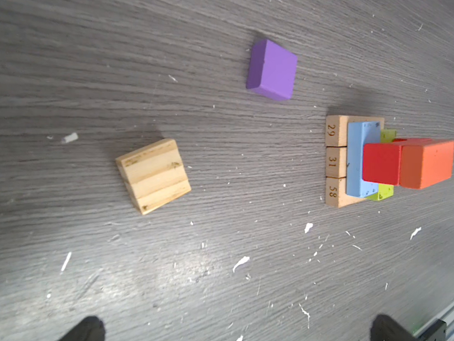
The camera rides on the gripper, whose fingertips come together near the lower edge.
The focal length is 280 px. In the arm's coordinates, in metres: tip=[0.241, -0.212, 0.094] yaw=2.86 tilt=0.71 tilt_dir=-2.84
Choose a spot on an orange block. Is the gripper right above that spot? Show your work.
Orange block: at (428, 156)
Spot straight below the gripper: (146, 255)
Gap right in the picture ≈ 0.179 m
Gap up in the picture ≈ 0.053 m
Picture right, in the arm's axes = (cos(yaw), sin(yaw)) = (cos(2.86), sin(2.86)) = (-0.961, 0.278)
Picture up, in the arm's axes = (-sin(yaw), cos(yaw)) = (-0.278, -0.961)
Move = gap right × picture right + gap up × picture up = 0.179 × (-0.961, 0.278) + 0.053 × (-0.278, -0.961) = (-0.187, -0.001) m
Goal = tip + move = (0.241, -0.212) + (-0.187, -0.001) = (0.054, -0.213) m
Distance to move = √((-0.187)² + (-0.001)²) = 0.187 m
Lined up (within 0.02 m)? 0.187 ≥ 0.02, so no
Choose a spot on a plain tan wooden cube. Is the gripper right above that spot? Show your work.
Plain tan wooden cube: at (151, 168)
Spot straight below the gripper: (146, 255)
Gap right in the picture ≈ -0.002 m
Gap up in the picture ≈ 0.049 m
Picture right, in the arm's axes = (cos(yaw), sin(yaw)) = (cos(2.86), sin(2.86)) = (-0.961, 0.278)
Picture up, in the arm's axes = (-sin(yaw), cos(yaw)) = (-0.278, -0.961)
Move = gap right × picture right + gap up × picture up = -0.002 × (-0.961, 0.278) + 0.049 × (-0.278, -0.961) = (-0.012, -0.048) m
Goal = tip + move = (0.241, -0.212) + (-0.012, -0.048) = (0.229, -0.260) m
Distance to move = √((-0.012)² + (-0.048)²) = 0.049 m
Lined up (within 0.02 m)? 0.049 ≥ 0.02, so no
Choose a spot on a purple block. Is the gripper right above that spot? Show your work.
Purple block: at (274, 63)
Spot straight below the gripper: (146, 255)
Gap right in the picture ≈ 0.081 m
Gap up in the picture ≈ 0.111 m
Picture right, in the arm's axes = (cos(yaw), sin(yaw)) = (cos(2.86), sin(2.86)) = (-0.961, 0.278)
Picture up, in the arm's axes = (-sin(yaw), cos(yaw)) = (-0.278, -0.961)
Move = gap right × picture right + gap up × picture up = 0.081 × (-0.961, 0.278) + 0.111 × (-0.278, -0.961) = (-0.109, -0.084) m
Goal = tip + move = (0.241, -0.212) + (-0.109, -0.084) = (0.132, -0.296) m
Distance to move = √((-0.109)² + (-0.084)²) = 0.138 m
Lined up (within 0.02 m)? 0.138 ≥ 0.02, so no
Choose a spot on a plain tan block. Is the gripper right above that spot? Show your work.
Plain tan block: at (335, 152)
Spot straight below the gripper: (146, 255)
Gap right in the picture ≈ 0.163 m
Gap up in the picture ≈ 0.055 m
Picture right, in the arm's axes = (cos(yaw), sin(yaw)) = (cos(2.86), sin(2.86)) = (-0.961, 0.278)
Picture up, in the arm's axes = (-sin(yaw), cos(yaw)) = (-0.278, -0.961)
Move = gap right × picture right + gap up × picture up = 0.163 × (-0.961, 0.278) + 0.055 × (-0.278, -0.961) = (-0.172, -0.008) m
Goal = tip + move = (0.241, -0.212) + (-0.172, -0.008) = (0.069, -0.220) m
Distance to move = √((-0.172)² + (-0.008)²) = 0.172 m
Lined up (within 0.02 m)? 0.172 ≥ 0.02, so no
